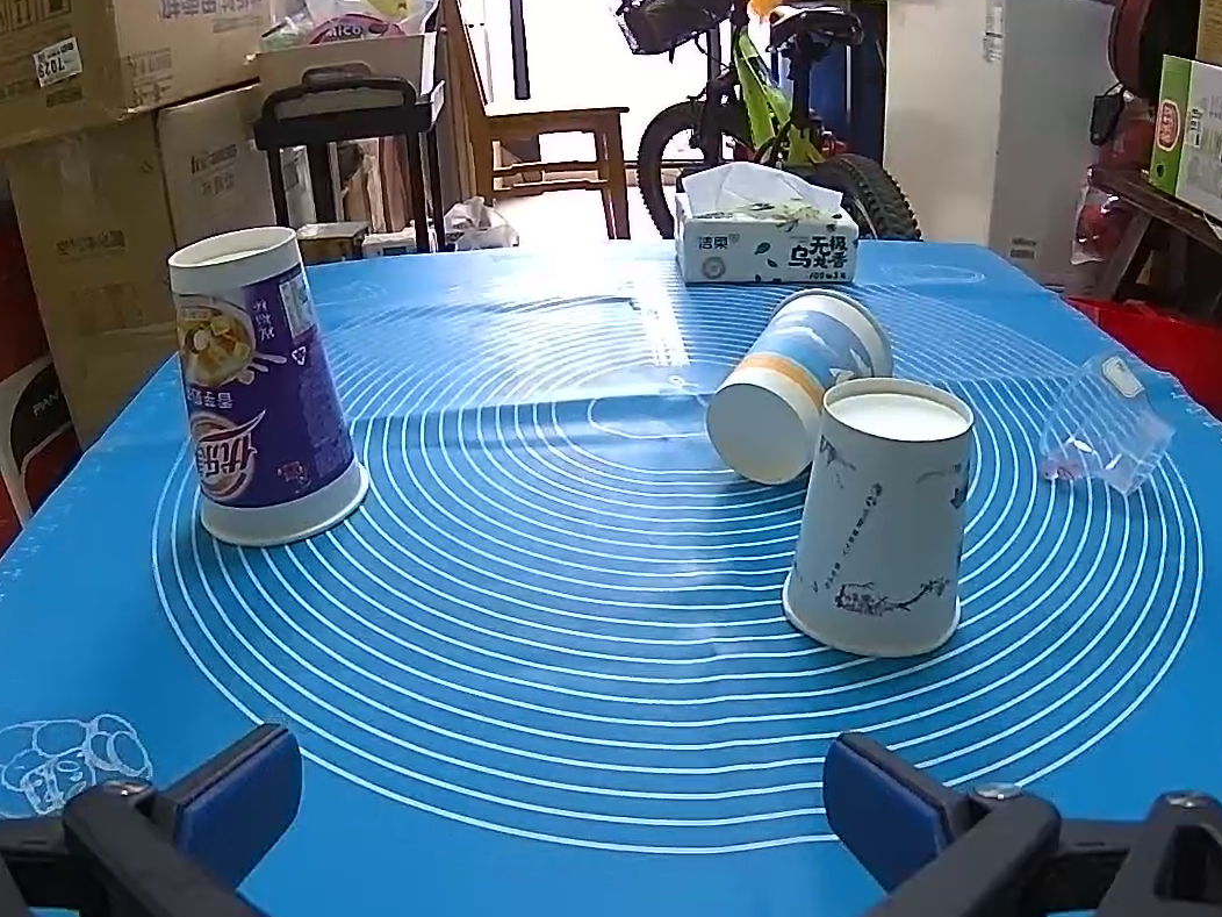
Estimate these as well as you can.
[request] Were the photo reflected across its vertical midline, where would the white cup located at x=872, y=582 end up, left or right?
[reply] Left
[request] Suppose the photo fades out column by column, beginning on the left. Is the white cup gone before the middle of the picture?
[reply] No
